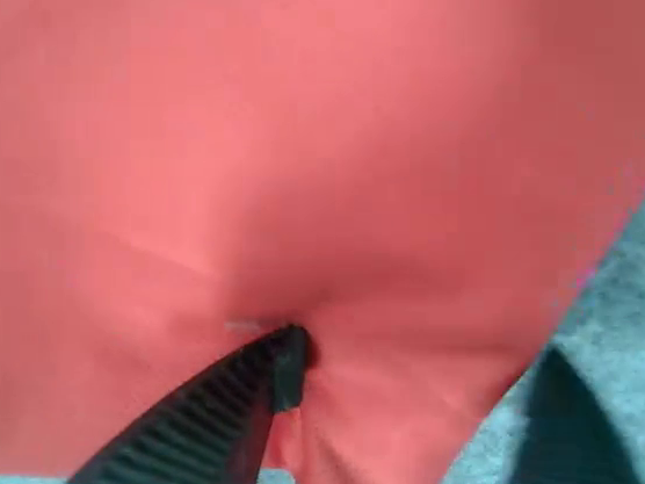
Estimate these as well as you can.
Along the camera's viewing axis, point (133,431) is 9.0 cm out.
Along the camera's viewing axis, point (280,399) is 11.9 cm out.
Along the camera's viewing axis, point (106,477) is 8.1 cm out.
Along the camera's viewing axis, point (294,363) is 11.7 cm out.
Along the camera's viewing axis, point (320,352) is 12.7 cm out.
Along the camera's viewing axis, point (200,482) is 8.2 cm out.
